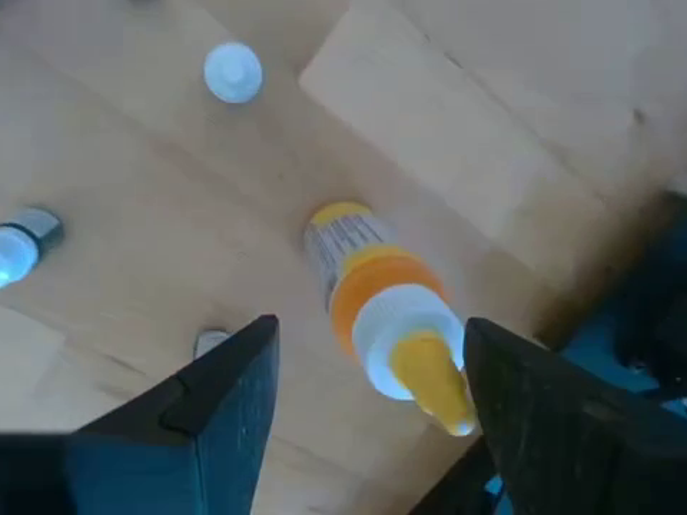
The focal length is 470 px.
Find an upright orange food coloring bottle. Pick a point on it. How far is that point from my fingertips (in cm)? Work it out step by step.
Where the fingertips would meet: pixel (373, 335), depth ≈ 10.9 cm
Upright orange food coloring bottle: pixel (375, 292), depth ≈ 12.7 cm
Ahead = object depth - fingertip depth = 12.7 - 10.9 = 1.8 cm
Right of the fingertips ≈ 0.2 cm
Down from the fingertips ≈ -0.9 cm
Distance = √(ahead² + right² + down²) = √(1.8² + 0.2² + (-0.9)²) = 2.0 cm
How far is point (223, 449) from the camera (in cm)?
6.9
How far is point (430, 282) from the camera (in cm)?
13.5
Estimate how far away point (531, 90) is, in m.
0.195
